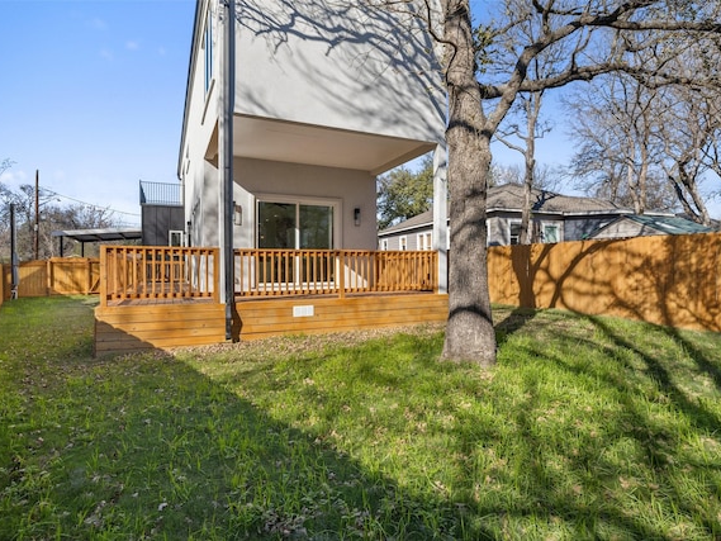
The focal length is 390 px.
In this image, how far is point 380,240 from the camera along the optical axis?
23107 mm

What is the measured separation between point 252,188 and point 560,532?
7.90 m

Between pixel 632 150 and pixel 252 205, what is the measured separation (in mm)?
16225

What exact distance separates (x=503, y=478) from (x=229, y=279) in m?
4.69

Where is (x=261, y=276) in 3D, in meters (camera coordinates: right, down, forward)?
(-2.03, 0.13, 8.05)

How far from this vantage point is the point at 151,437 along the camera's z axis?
9.43ft

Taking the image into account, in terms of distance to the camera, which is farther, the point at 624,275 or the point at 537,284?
the point at 537,284

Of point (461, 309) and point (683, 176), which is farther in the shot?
point (683, 176)

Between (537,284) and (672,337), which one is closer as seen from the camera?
(672,337)

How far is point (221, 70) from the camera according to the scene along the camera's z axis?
5859 mm

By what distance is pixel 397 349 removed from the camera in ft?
16.5

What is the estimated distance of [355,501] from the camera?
7.10 ft

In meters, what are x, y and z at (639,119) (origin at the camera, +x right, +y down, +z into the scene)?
(11.10, -6.00, 15.29)

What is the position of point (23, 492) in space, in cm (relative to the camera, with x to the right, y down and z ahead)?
(-192, 127, 226)

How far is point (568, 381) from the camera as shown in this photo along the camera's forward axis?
3.66m

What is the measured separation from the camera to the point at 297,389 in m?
3.78

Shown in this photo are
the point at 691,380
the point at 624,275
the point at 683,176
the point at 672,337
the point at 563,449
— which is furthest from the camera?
the point at 683,176

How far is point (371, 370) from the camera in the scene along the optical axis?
4244mm

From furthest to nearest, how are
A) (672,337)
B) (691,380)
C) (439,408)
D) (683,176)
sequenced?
1. (683,176)
2. (672,337)
3. (691,380)
4. (439,408)

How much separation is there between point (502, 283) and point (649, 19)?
664 cm

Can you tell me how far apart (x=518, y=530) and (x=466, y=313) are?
269 centimetres

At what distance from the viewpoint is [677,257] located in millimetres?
6728

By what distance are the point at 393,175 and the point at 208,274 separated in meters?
22.4
